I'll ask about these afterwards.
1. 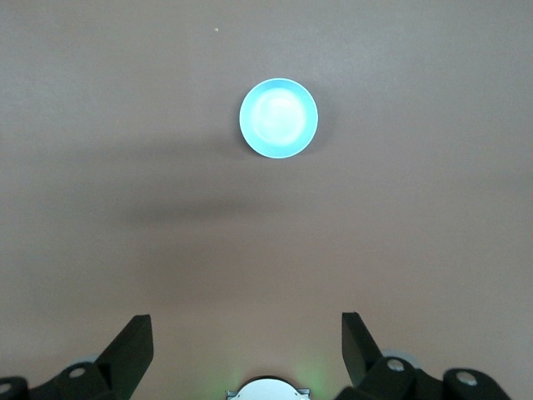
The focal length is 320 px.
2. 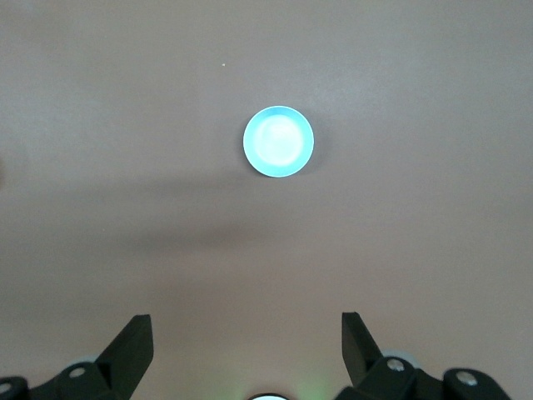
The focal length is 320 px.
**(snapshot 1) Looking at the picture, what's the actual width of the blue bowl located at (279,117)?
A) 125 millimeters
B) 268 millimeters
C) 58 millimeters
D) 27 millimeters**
A)

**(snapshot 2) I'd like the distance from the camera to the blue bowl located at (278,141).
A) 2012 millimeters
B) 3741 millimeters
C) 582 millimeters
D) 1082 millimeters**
C)

